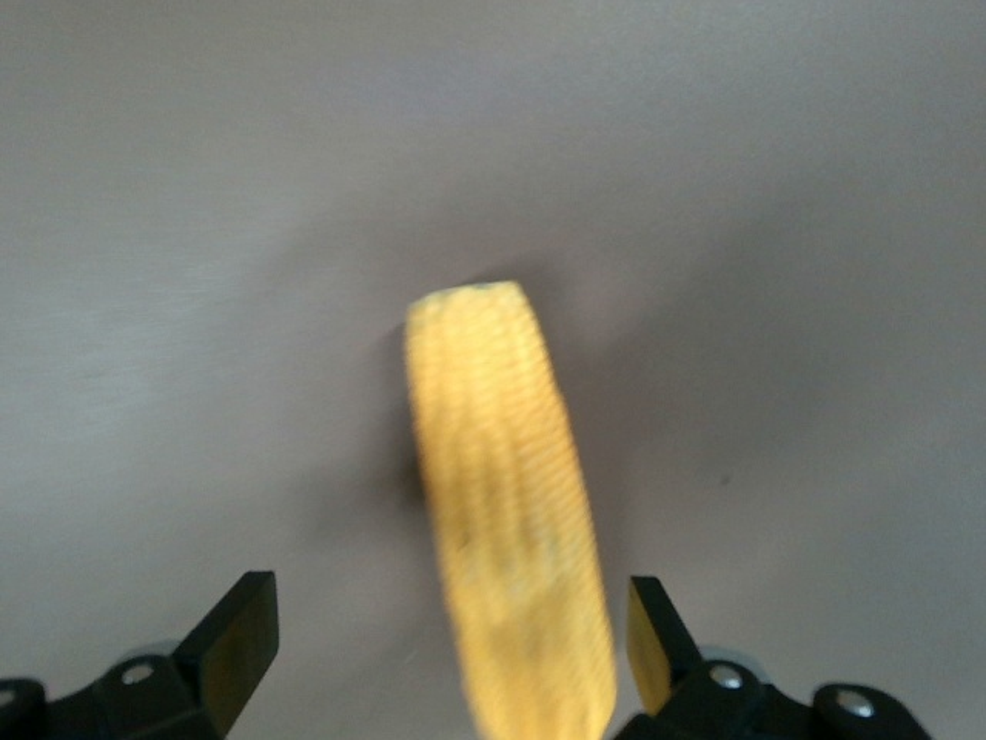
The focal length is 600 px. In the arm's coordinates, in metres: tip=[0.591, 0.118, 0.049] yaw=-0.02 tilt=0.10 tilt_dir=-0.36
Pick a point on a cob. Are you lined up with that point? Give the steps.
Cob: at (509, 526)
Going straight down, the gripper lands at: (455, 561)
Offset right in the picture: about 0.016 m
Offset up in the picture: about 0.012 m
Picture right, in the arm's axes = (cos(yaw), sin(yaw)) = (cos(-0.02), sin(-0.02)) = (1.000, -0.020)
Picture up, in the arm's axes = (-sin(yaw), cos(yaw)) = (0.020, 1.000)
Move = offset right * picture right + offset up * picture up = 0.016 * (1.000, -0.020) + 0.012 * (0.020, 1.000) = (0.016, 0.012) m
Goal = tip + move = (0.591, 0.118) + (0.016, 0.012) = (0.607, 0.130) m
Distance to move = sqrt(0.016^2 + 0.012^2) = 0.02000 m
Lined up (within 0.02 m)? 0.02000 >= 0.02, so no
